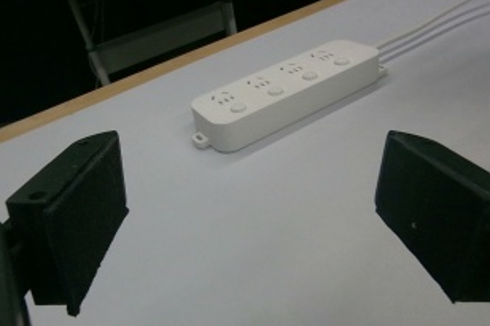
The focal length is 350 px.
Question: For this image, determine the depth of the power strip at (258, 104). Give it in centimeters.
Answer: roughly 31.8 centimeters

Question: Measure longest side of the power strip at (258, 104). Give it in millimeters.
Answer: roughly 203 millimeters

